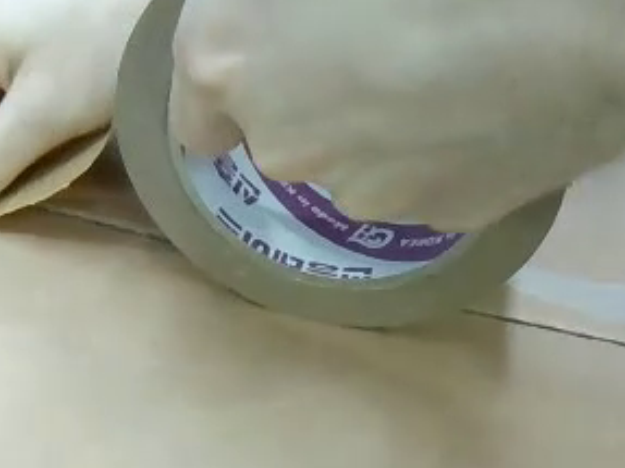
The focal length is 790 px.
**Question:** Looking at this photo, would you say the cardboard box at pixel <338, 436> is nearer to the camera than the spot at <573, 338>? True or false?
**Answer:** True

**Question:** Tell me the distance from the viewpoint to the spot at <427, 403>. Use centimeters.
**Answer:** 20.0 centimeters

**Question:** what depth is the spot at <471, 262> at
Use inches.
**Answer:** 8.1 inches

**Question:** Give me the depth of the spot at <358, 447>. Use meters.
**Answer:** 0.182 meters

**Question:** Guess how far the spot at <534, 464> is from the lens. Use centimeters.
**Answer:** 18.0 centimeters

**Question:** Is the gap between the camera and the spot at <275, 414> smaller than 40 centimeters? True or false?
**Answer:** True

